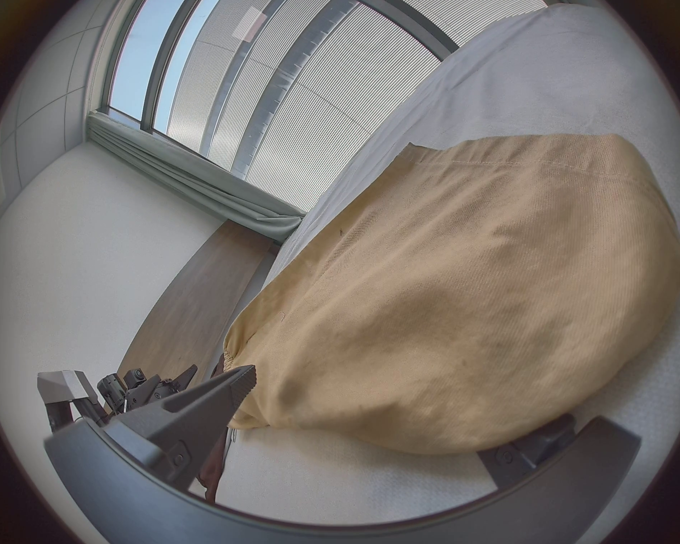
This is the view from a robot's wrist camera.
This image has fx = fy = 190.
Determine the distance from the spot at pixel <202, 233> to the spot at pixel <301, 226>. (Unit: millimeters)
Around 716 millimeters.
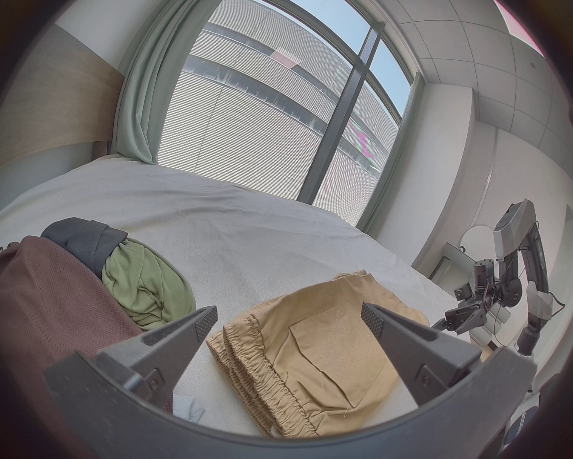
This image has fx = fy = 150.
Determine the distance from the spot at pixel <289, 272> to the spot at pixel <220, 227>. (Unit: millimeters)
Around 214 millimeters.
